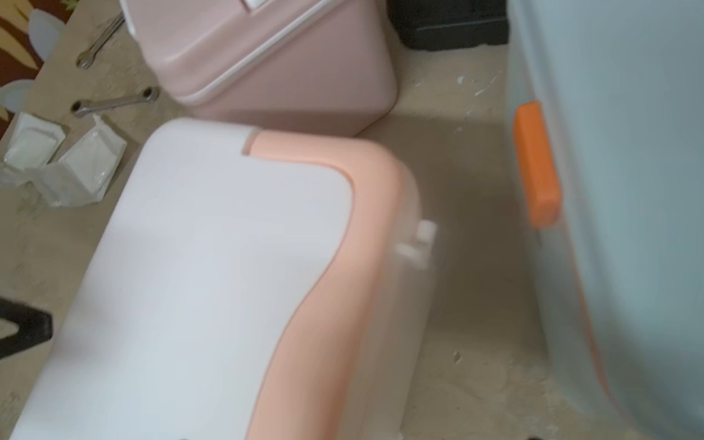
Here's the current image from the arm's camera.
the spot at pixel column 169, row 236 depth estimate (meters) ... 0.180
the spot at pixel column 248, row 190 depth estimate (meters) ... 0.175
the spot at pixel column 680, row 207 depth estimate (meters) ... 0.119
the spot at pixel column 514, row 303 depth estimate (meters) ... 0.267
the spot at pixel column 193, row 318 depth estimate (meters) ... 0.160
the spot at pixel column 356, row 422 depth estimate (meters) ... 0.150
